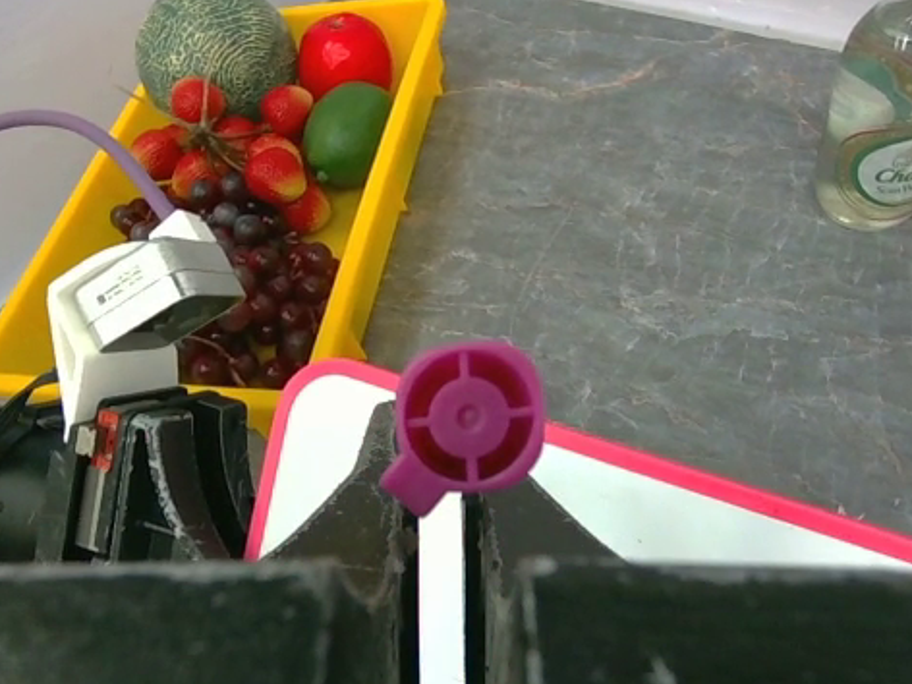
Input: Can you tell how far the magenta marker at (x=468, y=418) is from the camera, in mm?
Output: 89 millimeters
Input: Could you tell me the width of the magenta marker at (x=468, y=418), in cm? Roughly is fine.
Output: 2 centimeters
